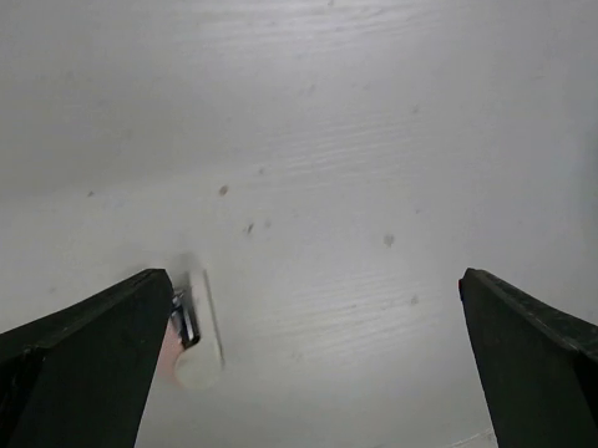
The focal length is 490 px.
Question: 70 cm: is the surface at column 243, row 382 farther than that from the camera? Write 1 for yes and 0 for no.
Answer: 0

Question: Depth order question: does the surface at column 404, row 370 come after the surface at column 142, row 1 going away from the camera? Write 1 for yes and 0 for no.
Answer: 1

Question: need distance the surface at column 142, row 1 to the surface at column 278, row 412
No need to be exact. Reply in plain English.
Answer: Roughly 25 cm.

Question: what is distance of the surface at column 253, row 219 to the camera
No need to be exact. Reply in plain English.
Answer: 29 cm from the camera.

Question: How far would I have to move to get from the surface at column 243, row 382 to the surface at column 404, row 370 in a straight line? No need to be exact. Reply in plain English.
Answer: Somewhere around 11 cm.

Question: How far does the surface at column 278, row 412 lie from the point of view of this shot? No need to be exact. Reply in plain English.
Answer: Approximately 31 cm.

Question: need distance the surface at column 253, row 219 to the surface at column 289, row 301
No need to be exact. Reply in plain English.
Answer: Close to 6 cm.

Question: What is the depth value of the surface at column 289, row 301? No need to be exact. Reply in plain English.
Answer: Looks like 30 cm.

